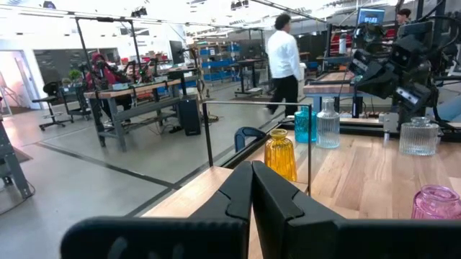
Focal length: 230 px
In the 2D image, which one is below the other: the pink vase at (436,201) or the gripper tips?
In the 2D image, the pink vase at (436,201) is below the gripper tips.
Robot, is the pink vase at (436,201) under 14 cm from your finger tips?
No
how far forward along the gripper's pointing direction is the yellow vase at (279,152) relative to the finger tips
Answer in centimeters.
To be level with the yellow vase at (279,152), the gripper must still advance 30.8 cm.
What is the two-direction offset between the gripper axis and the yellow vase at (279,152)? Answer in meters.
To center the yellow vase at (279,152) on the tool axis, the gripper moves 0.078 m to the right and 0.133 m down.
